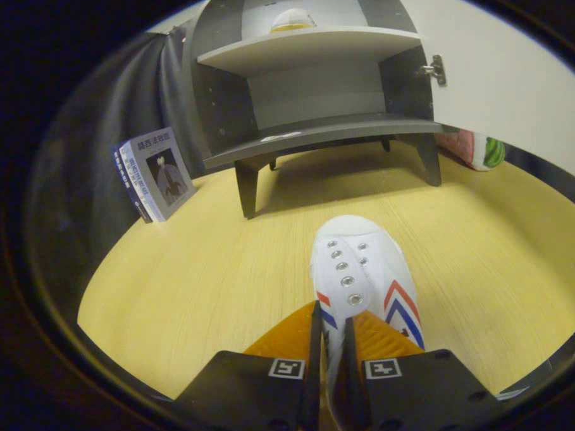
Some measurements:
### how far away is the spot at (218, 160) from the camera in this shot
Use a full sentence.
The spot at (218, 160) appears at a camera distance of 10.8 in.

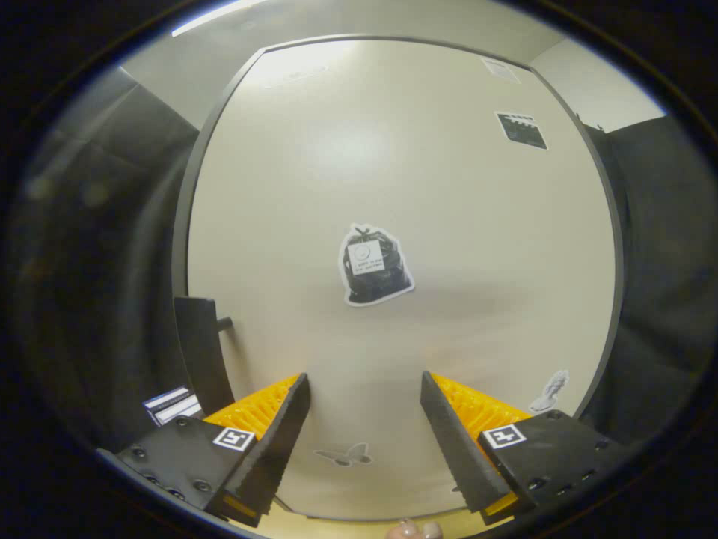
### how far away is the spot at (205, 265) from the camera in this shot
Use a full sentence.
The spot at (205, 265) appears at a camera distance of 6.6 in.

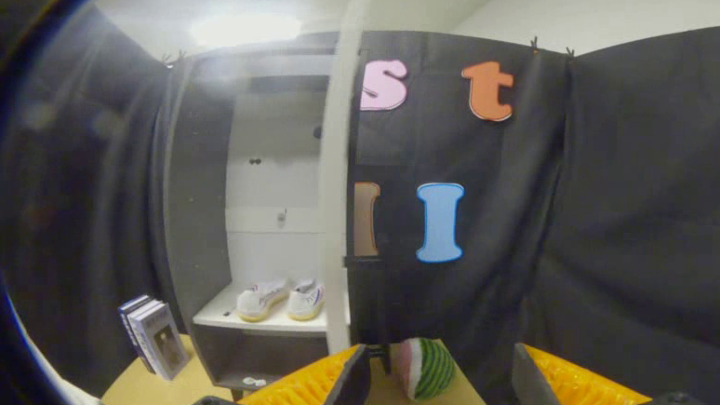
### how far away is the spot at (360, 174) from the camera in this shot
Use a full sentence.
The spot at (360, 174) appears at a camera distance of 38.7 in.

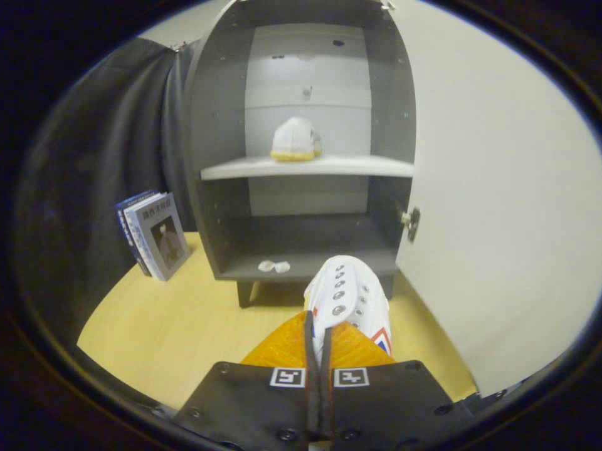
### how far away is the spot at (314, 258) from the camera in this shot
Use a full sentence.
The spot at (314, 258) appears at a camera distance of 14.8 in.

